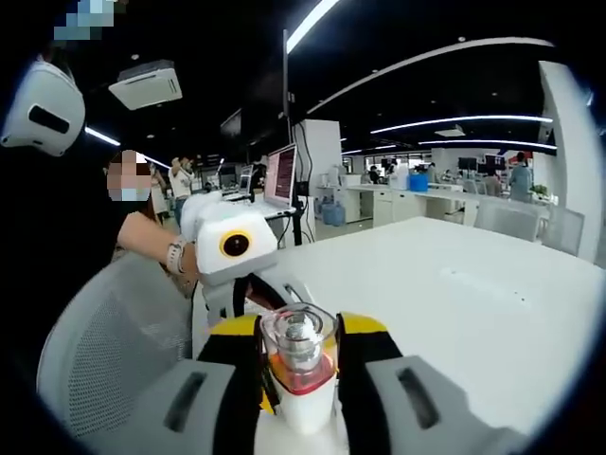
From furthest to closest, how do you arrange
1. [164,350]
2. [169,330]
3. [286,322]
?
[169,330]
[164,350]
[286,322]

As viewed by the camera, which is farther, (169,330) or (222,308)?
(169,330)

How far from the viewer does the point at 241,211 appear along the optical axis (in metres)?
0.160

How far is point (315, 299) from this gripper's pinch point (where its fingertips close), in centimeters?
28.5

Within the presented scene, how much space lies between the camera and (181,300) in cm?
35.9

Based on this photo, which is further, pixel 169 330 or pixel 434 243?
pixel 434 243

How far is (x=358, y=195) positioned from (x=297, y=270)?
142.42 inches

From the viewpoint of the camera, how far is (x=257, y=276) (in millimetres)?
185

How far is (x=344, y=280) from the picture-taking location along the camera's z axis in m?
0.463

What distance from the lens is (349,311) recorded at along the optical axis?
0.343 m

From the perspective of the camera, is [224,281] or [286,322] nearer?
[286,322]

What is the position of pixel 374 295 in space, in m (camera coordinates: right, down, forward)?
(0.155, 0.143, 0.383)

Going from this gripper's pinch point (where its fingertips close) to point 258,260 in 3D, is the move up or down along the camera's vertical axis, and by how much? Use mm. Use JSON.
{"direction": "up", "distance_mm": 25}

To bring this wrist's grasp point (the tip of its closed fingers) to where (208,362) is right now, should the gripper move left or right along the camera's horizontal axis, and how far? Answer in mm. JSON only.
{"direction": "left", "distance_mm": 46}

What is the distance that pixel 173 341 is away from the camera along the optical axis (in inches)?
9.85

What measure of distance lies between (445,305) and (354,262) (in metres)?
0.297

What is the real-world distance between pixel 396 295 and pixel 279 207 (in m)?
0.540

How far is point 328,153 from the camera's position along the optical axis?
467.3 cm

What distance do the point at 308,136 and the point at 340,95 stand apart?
1408 millimetres

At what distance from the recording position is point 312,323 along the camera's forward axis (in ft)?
0.326

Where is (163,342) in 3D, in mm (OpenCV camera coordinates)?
(-225, 189, 227)

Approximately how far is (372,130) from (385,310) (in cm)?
549.9

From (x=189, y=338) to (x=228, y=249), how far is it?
0.863 ft

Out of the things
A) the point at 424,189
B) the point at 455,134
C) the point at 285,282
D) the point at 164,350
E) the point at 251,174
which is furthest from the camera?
the point at 455,134

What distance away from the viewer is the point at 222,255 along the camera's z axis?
0.156 metres

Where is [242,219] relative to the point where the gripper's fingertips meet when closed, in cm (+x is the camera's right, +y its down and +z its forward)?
(-5.8, -6.2, 2.7)

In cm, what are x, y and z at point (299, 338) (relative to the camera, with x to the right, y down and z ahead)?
(-0.1, 5.6, 8.9)
